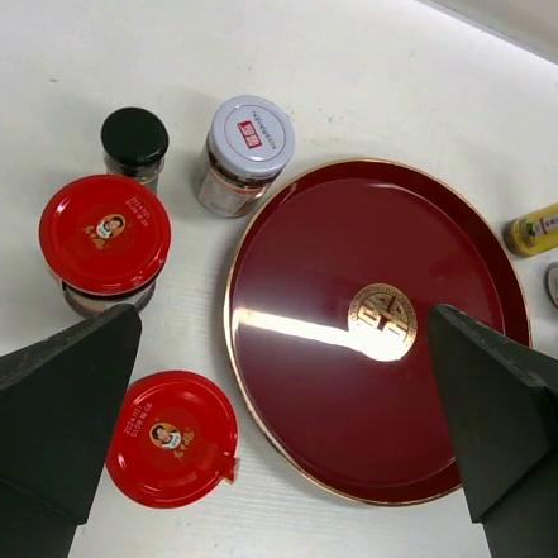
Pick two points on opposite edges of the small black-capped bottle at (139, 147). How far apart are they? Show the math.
Actual size ~ 4.0 cm
Opposite edges: (100, 136), (164, 154)
Apparent size = sqrt((164 - 100)**2 + (154 - 136)**2) = 66 px
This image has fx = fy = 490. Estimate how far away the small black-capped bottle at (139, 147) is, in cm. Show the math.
Distance from the camera = focal length * actual size / apparent size = 490 * 4.0 / 66 = 29.7 cm
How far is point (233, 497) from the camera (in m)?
0.373
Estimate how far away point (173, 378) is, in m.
0.251
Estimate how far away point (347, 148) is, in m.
0.490
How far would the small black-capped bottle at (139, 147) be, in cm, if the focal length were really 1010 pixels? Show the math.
Distance from the camera = focal length * actual size / apparent size = 1010 * 4.0 / 66 = 61.2 cm
